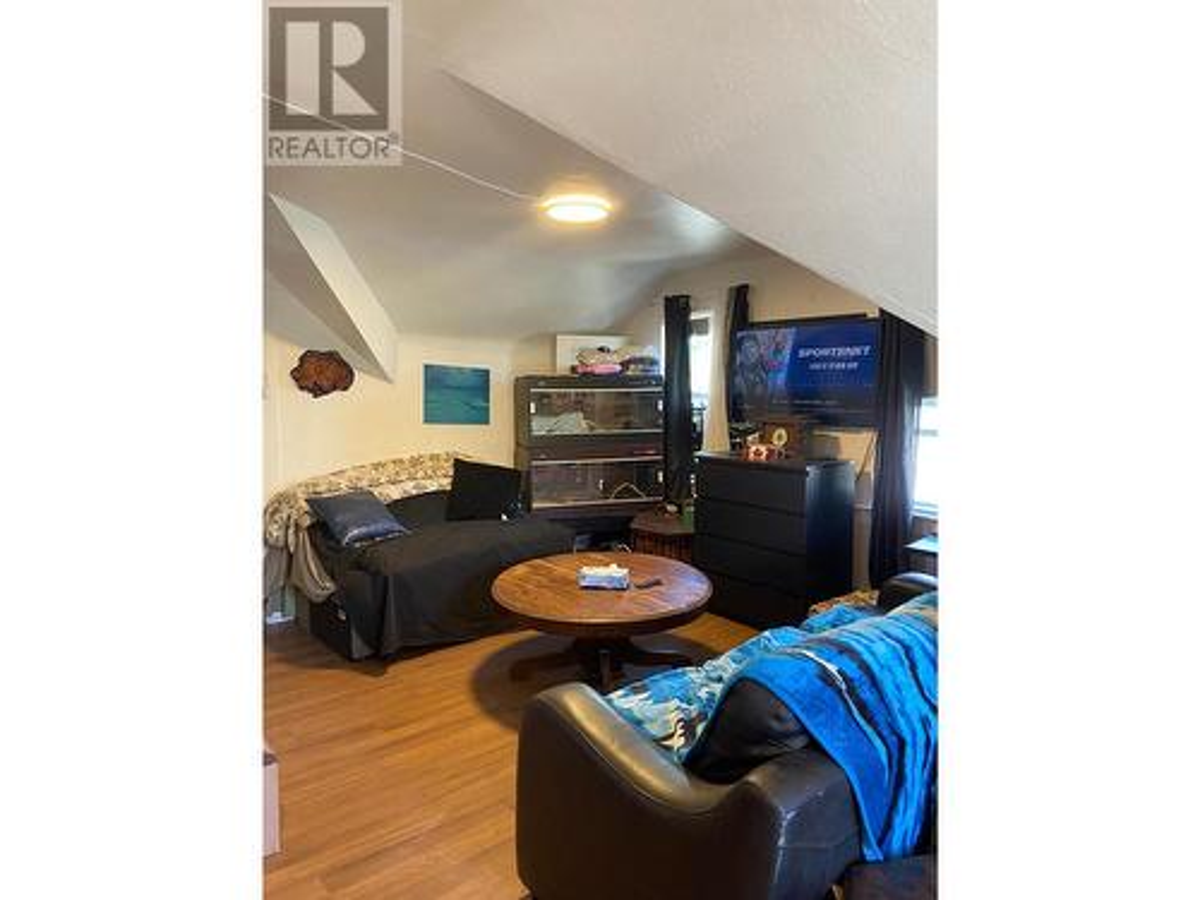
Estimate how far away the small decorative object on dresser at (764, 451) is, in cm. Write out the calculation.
Endpoints: (742, 452), (782, 452)
Real span ≈ 23.4 cm
Apparent span = 782 − 742 = 40 px
Focal length ≈ 680 px
Distance from the camera = focal length × real span ÷ apparent span = 680 × 23.4 ÷ 40 = 397.8 cm
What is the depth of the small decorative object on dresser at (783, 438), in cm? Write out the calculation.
Endpoints: (761, 436), (806, 436)
Real span ≈ 26.8 cm
Apparent span = 806 − 761 = 45 px
Distance from the camera = focal length × real span ÷ apparent span = 680 × 26.8 ÷ 45 = 405.0 cm
